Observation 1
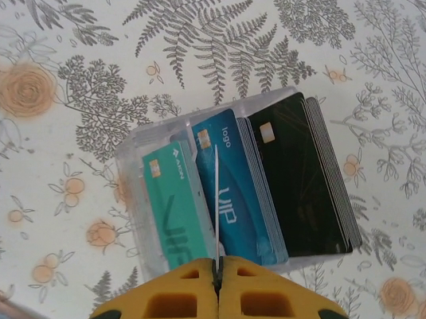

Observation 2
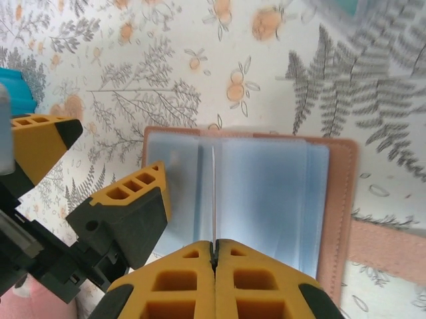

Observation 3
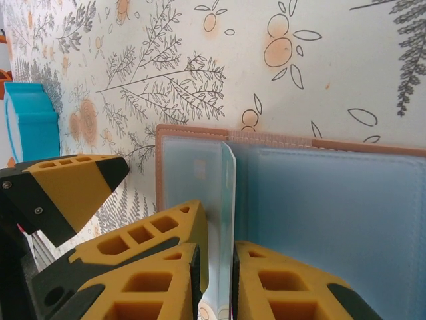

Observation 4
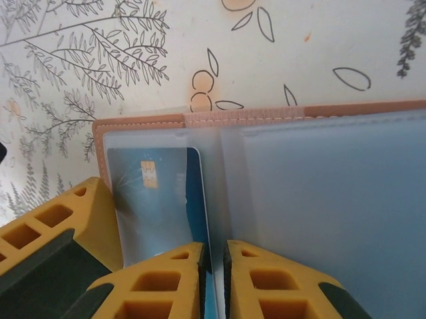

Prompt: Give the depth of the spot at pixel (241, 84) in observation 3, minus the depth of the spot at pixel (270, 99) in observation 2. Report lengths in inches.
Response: -1.5

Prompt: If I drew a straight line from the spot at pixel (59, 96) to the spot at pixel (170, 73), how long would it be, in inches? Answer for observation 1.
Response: 3.2

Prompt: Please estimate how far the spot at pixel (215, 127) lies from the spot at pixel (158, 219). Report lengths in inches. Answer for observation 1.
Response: 2.7

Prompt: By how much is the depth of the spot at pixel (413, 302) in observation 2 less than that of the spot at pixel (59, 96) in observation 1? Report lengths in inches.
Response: 4.3

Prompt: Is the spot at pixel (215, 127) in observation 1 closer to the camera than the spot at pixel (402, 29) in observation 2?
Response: Nope.

